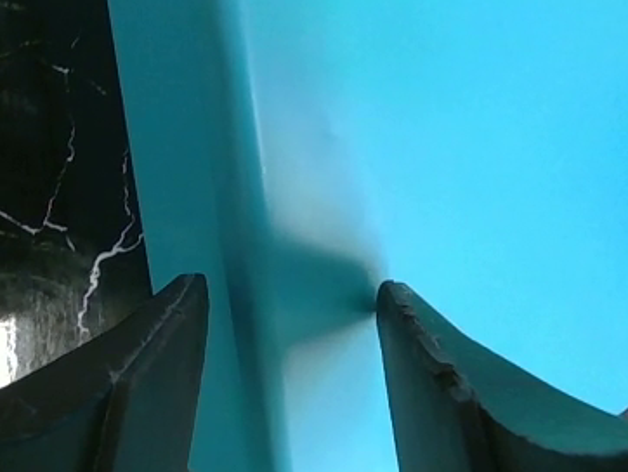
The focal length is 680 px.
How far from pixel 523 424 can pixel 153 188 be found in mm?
122

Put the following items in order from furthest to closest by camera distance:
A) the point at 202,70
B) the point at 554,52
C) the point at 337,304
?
the point at 554,52, the point at 337,304, the point at 202,70

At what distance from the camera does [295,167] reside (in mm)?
131

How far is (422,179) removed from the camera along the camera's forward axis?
0.507 feet

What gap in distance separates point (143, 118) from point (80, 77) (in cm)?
2.1

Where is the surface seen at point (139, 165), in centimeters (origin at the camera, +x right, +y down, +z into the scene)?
(-4.5, -1.8, 17.5)

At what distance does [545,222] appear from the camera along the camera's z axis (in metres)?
0.19

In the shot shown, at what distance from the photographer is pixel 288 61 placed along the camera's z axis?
12.5 cm

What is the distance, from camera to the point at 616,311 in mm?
227

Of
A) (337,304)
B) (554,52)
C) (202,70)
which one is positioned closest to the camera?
(202,70)

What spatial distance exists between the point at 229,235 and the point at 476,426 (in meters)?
0.07

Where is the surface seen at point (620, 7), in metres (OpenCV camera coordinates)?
(0.085, -0.063, 0.186)

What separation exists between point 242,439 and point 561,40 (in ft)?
0.42

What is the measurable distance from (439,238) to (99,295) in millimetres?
92

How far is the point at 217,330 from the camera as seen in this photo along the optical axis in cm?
15.6

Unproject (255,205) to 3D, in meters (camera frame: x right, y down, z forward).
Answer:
(-0.011, -0.006, 0.129)

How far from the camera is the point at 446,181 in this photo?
16.0cm

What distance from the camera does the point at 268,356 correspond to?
141 mm

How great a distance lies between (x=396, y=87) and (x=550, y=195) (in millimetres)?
69

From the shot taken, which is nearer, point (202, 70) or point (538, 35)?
point (202, 70)

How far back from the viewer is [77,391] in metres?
0.08

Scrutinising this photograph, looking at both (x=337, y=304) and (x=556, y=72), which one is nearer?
(x=337, y=304)

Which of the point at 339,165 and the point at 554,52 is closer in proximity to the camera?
the point at 339,165
